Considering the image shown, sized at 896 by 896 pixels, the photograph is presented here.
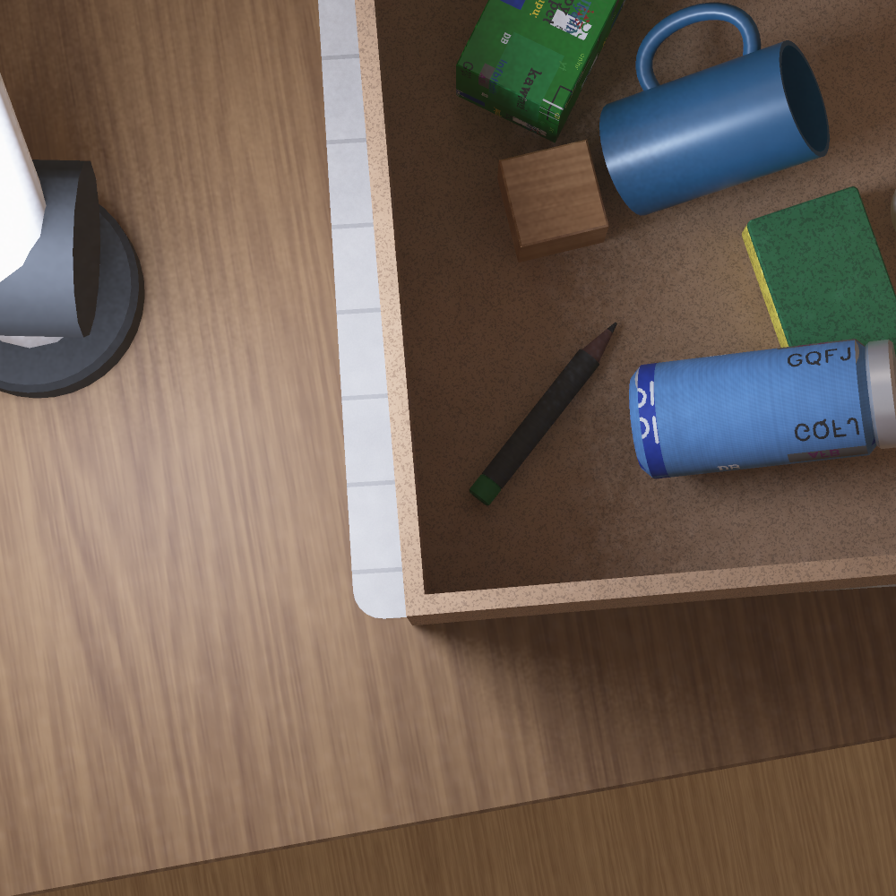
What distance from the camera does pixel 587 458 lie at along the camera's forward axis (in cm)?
144.4

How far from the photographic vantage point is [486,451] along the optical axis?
1444 mm

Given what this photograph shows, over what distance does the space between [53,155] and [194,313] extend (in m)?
0.13

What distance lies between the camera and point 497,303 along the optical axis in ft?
4.77

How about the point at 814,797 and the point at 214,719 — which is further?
the point at 814,797

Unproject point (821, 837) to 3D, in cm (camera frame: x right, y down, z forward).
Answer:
(32.2, 33.6, 211.9)

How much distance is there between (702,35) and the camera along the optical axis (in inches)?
57.83

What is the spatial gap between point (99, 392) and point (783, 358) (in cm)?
40.2

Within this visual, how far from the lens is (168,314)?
4.779 ft

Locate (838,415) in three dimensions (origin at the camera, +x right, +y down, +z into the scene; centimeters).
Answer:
(21.4, -1.8, 134.8)

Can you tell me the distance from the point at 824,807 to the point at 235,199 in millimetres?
921

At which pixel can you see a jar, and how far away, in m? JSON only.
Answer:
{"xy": [763, 408], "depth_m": 1.356}

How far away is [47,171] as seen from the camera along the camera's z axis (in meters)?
1.27

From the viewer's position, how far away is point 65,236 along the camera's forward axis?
125.3 centimetres

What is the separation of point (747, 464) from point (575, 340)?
13.8cm

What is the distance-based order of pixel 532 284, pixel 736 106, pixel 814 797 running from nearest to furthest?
1. pixel 736 106
2. pixel 532 284
3. pixel 814 797

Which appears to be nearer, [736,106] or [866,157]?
[736,106]

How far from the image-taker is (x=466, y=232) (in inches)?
57.38

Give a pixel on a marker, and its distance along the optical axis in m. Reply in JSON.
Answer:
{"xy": [540, 418], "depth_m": 1.431}
